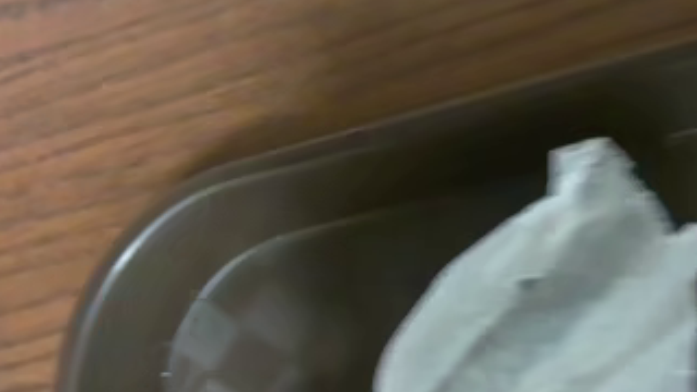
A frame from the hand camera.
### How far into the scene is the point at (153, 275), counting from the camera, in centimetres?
It's roughly 14.7 centimetres from the lens.

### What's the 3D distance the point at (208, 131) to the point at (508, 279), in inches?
About 3.2 inches.

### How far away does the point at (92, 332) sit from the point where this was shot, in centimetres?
Close to 14.9 centimetres.

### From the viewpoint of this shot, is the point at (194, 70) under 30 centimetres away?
Yep.

